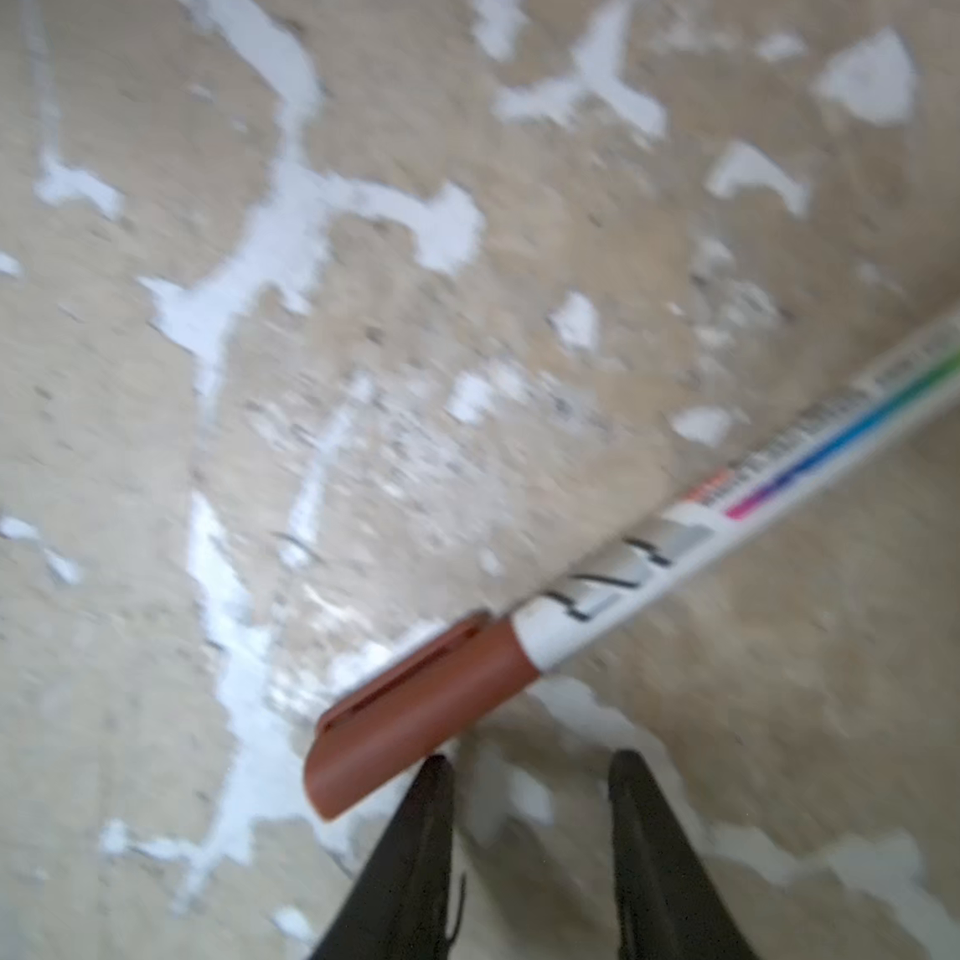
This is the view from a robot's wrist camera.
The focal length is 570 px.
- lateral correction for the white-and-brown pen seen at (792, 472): Right.
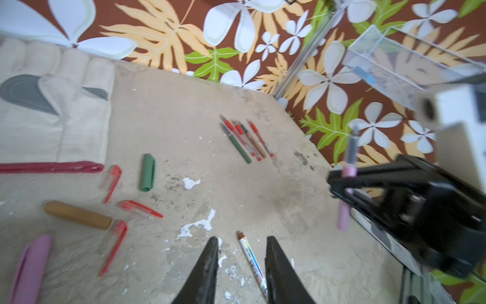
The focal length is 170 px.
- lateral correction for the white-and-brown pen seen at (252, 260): Right.
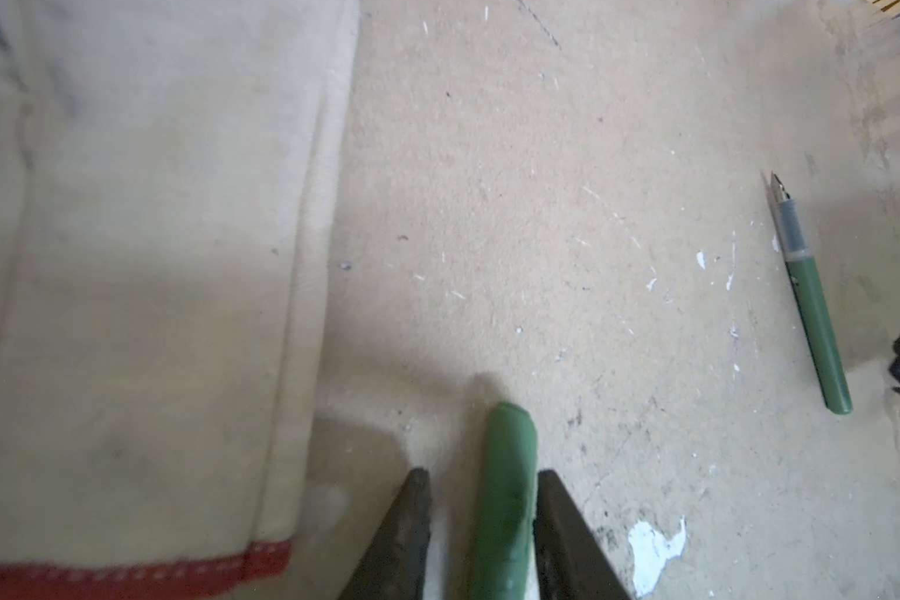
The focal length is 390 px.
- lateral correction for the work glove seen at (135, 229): Left.
